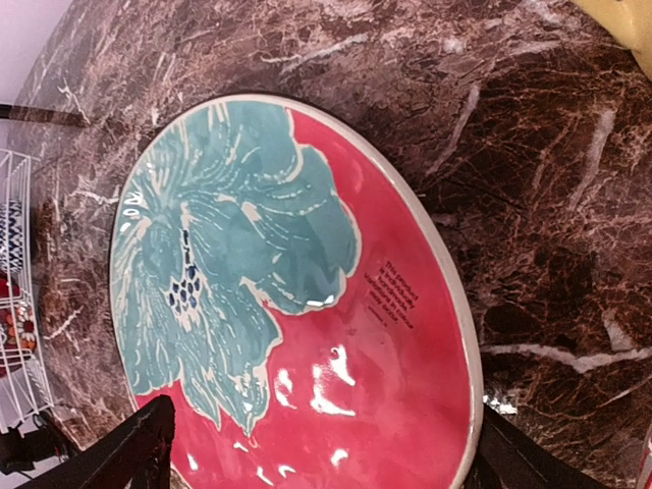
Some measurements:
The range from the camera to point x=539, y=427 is 107 mm.
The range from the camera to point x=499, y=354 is 116 mm.
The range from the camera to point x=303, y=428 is 137 mm.
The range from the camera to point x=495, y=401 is 117 mm.
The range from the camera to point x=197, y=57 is 193 mm.
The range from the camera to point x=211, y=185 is 156 mm.
